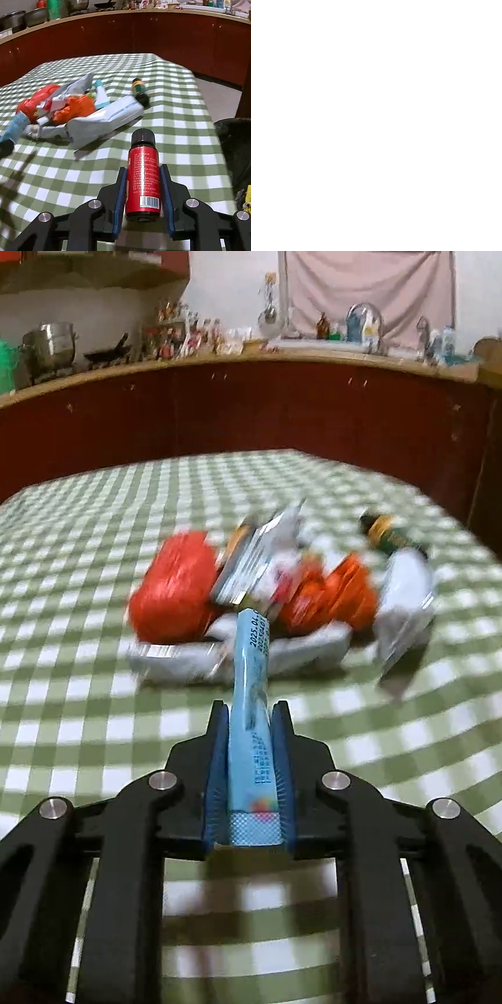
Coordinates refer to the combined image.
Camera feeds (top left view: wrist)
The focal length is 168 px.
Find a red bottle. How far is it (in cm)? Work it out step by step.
Location: (143, 182)
Edge pixels: (126, 174), (160, 175)
Span in the image = sqrt((160 - 126)^2 + (175 - 174)^2) = 34 px
Physical span: about 2.2 cm
Distance = focal length * physical span / span in the image = 168 * 2.2 / 34 = 10.9 cm
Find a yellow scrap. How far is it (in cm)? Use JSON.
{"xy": [250, 197], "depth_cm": 26.2}
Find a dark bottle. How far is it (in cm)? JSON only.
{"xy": [140, 90], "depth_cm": 23.9}
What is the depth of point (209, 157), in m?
0.166
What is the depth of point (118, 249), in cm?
10.4
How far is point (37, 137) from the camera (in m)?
0.195
